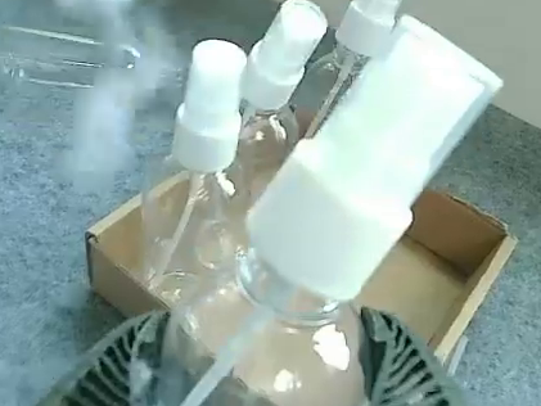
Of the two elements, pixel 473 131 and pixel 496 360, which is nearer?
pixel 496 360

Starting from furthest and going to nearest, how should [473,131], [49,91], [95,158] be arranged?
[473,131], [49,91], [95,158]

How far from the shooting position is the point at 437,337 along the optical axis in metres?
0.267

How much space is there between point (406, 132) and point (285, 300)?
0.115 feet

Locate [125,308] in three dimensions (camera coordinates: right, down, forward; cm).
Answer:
(-6.7, 4.9, 26.5)

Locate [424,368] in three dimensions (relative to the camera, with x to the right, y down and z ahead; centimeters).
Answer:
(2.7, 2.9, 10.0)

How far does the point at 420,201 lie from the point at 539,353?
10.0cm

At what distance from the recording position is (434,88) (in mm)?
78

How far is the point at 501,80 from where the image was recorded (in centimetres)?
44.6

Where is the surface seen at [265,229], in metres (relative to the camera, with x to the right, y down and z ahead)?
(-0.001, 0.004, 0.091)

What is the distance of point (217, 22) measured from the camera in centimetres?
47.0

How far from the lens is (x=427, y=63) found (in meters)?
0.078

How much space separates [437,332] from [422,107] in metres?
0.229

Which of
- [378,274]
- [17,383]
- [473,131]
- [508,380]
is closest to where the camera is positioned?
[17,383]

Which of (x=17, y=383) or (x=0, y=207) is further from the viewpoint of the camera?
(x=0, y=207)

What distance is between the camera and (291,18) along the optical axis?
20.1 centimetres

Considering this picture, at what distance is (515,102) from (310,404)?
40.8 cm

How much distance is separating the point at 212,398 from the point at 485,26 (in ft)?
1.337

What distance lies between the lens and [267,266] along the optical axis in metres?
0.094

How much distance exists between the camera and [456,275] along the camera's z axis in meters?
0.324

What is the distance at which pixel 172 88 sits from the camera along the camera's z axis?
40.0 centimetres

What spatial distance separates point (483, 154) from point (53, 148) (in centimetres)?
28.7

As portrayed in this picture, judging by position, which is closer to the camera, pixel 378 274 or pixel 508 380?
pixel 508 380
